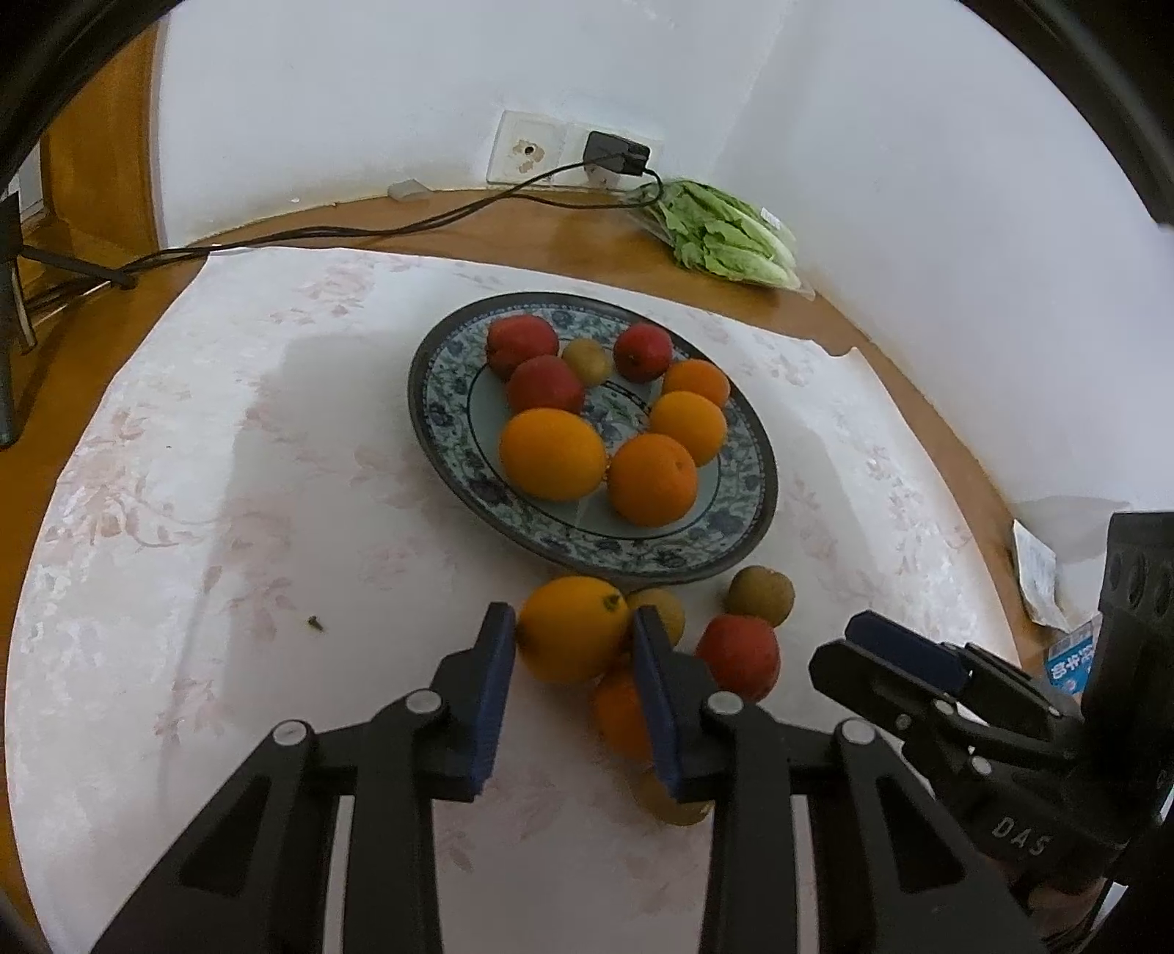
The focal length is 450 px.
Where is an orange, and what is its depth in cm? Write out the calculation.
Pixel: (552, 455)
Endpoints: (499, 454), (606, 454)
Size in the image = 606 − 499 = 107 px
Actual size ≈ 3.7 cm
Distance = focal length × actual size ÷ size in the image = 450 × 3.7 ÷ 107 = 15.6 cm
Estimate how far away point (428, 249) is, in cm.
27.9
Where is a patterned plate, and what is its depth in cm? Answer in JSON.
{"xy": [458, 405], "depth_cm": 18.1}
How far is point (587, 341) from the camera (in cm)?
20.4
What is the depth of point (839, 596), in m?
0.197
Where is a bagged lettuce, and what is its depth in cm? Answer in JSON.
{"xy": [715, 233], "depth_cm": 38.9}
